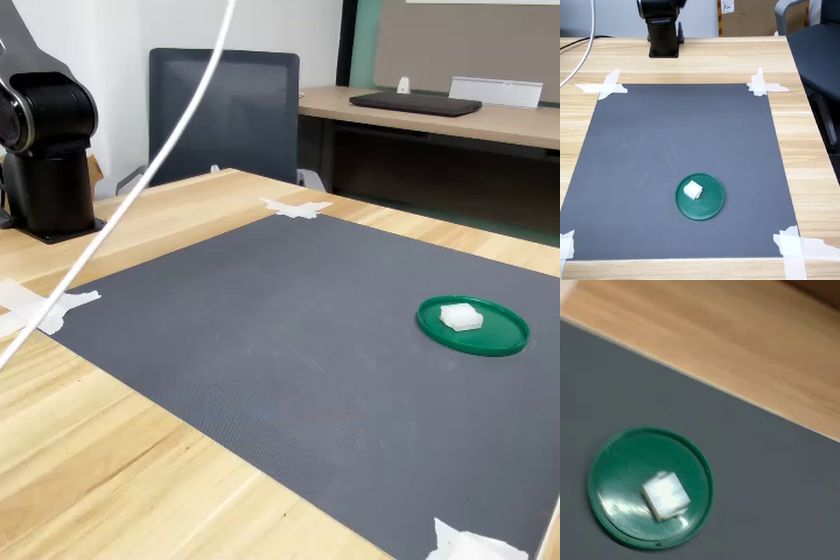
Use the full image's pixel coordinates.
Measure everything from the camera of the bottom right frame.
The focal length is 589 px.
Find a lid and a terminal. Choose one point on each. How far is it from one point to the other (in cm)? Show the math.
Lid: pixel (616, 485), depth ≈ 41.1 cm
Terminal: pixel (666, 495), depth ≈ 40.7 cm
Offset across the image ≈ 3.5 cm
Depth offset = 41.1 - 40.7 = 0.4 cm
Total distance = sqrt(offset across the image^2 + depth offset^2) = sqrt(3.5^2 + 0.4^2) = 3.5 cm
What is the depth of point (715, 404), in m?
0.47
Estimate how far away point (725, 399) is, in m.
0.47
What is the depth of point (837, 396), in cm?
49.1
